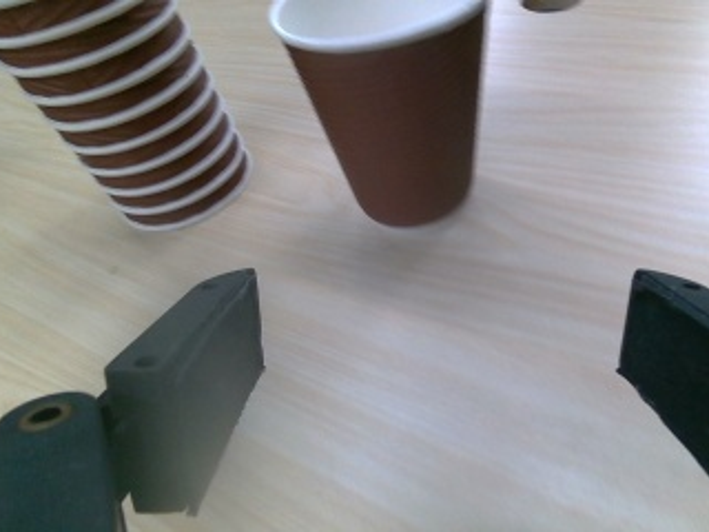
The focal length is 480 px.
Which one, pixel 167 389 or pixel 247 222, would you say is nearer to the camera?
pixel 167 389

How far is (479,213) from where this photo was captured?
0.250 metres

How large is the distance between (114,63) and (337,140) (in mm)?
110

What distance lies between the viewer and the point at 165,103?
9.98 inches

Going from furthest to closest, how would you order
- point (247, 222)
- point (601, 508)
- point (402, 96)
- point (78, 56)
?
point (247, 222) → point (78, 56) → point (402, 96) → point (601, 508)

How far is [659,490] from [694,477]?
0.013m

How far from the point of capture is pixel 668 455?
0.157 metres

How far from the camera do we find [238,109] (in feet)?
1.242

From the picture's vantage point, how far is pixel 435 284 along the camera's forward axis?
0.746 ft

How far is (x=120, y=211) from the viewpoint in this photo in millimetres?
324

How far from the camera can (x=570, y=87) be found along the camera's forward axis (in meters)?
0.304

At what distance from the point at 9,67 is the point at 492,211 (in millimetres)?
236

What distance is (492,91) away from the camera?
32.1 centimetres

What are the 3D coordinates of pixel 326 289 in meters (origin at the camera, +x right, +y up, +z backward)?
(-0.013, -0.012, -0.241)

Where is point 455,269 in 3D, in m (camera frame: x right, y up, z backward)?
(0.049, -0.002, -0.230)

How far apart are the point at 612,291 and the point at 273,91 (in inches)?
11.59

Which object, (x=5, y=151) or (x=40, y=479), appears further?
(x=5, y=151)

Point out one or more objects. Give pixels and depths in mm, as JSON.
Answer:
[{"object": "single brown cup", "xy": [395, 105], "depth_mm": 187}]
